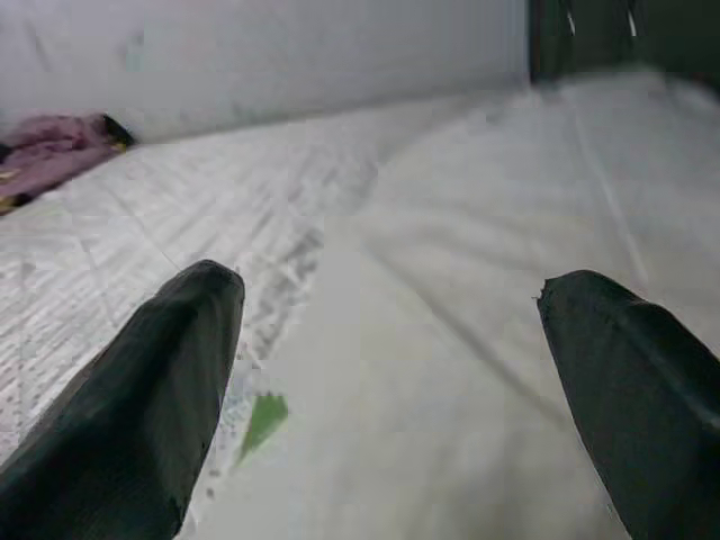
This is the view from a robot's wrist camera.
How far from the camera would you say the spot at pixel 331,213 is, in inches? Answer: 27.9
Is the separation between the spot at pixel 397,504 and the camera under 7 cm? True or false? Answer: false
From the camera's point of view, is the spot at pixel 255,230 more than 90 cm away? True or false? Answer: false
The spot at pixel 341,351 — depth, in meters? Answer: 0.175
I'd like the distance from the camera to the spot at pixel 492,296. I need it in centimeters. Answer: 19.6
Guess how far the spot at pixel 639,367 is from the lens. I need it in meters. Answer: 0.069
